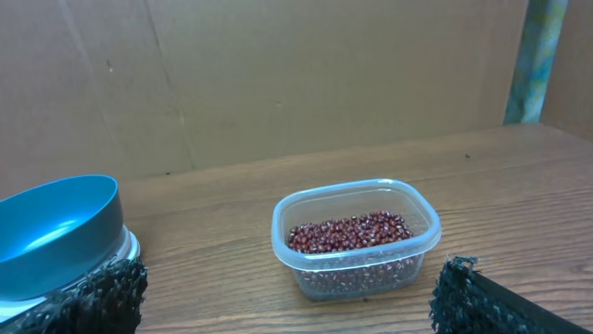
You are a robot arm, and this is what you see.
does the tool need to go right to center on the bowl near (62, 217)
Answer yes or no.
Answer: no
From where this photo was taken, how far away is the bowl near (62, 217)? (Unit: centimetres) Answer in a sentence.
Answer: Seen from the camera, the bowl near (62, 217) lies at a depth of 39.9 centimetres.
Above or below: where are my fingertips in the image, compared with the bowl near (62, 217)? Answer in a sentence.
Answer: In the image, the fingertips are below the bowl near (62, 217).
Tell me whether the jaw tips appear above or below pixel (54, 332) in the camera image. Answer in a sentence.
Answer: The jaw tips appear above pixel (54, 332) in the camera image.
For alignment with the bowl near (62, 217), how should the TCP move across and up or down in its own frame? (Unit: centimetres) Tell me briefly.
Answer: Move 31.1 centimetres to the left and 15.8 centimetres down.
